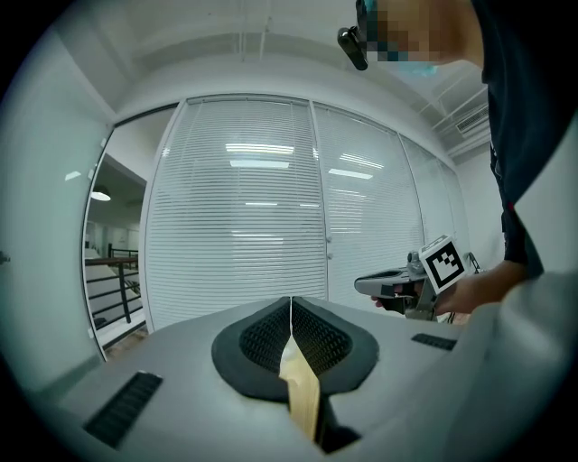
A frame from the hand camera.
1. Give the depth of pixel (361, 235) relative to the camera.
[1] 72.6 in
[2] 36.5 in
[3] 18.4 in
2
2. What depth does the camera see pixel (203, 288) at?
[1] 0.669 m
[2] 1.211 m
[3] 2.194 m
1
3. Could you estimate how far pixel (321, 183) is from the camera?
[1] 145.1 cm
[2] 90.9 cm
2
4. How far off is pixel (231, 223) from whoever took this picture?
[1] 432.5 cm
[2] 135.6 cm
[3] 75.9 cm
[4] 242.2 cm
3
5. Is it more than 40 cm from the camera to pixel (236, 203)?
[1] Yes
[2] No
1
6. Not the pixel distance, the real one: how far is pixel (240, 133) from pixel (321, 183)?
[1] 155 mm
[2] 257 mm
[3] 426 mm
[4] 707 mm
4
